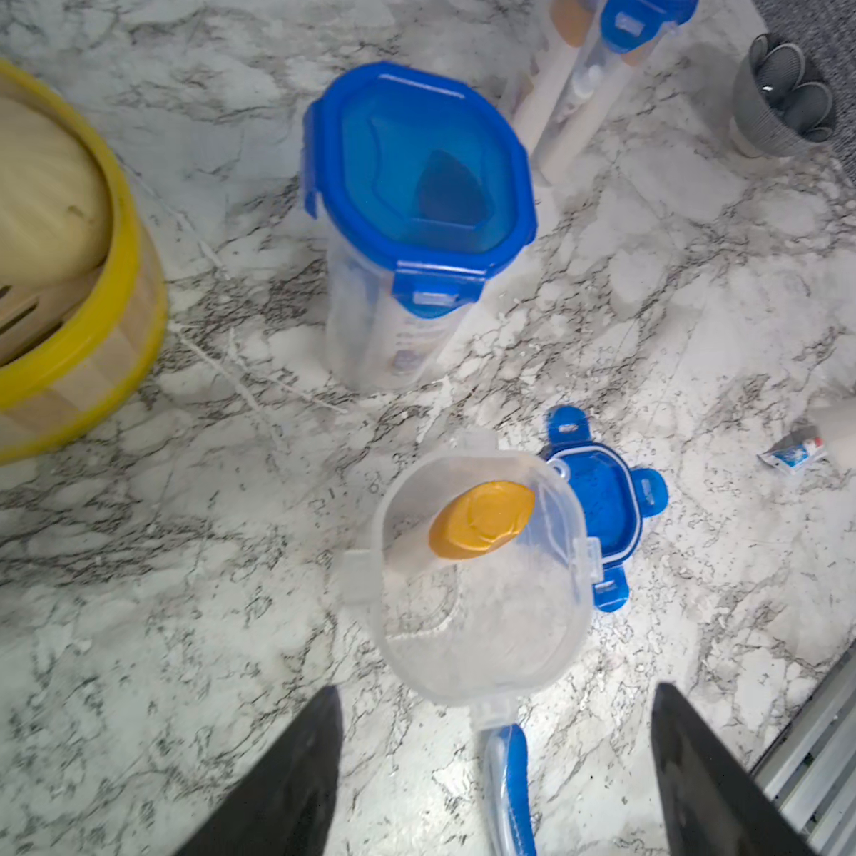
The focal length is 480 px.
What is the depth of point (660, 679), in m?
0.320
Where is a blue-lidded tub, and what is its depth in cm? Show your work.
Location: (417, 188)
Endpoints: (328, 235), (533, 204)
Size in pixels = √((533 - 328)² + (235 - 204)²) = 207 px
Physical size ≈ 7.9 cm
Depth = focal length × physical size / size in pixels = 480 × 7.9 / 207 = 18.3 cm
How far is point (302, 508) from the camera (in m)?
0.261
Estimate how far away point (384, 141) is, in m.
0.171
